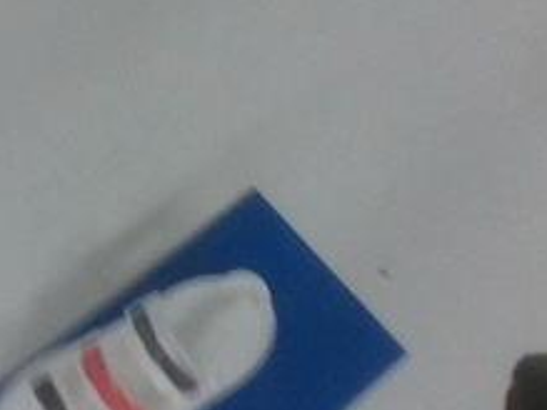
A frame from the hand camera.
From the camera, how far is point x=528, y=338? 52.7 centimetres
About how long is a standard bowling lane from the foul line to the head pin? About 18 metres (60 feet)
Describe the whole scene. A white shoe with dark and red stripes rests on a flat blue mat or card in the lower left. The surface around it is plain and pale grey, with a tiny dark speck on it. Part of something dark shows at the right edge, near the bottom.
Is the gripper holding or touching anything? No, nothing in view appears to be held or touched by the gripper.
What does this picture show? It shows a striped white shoe lying on a blue mat or card on a pale surface.
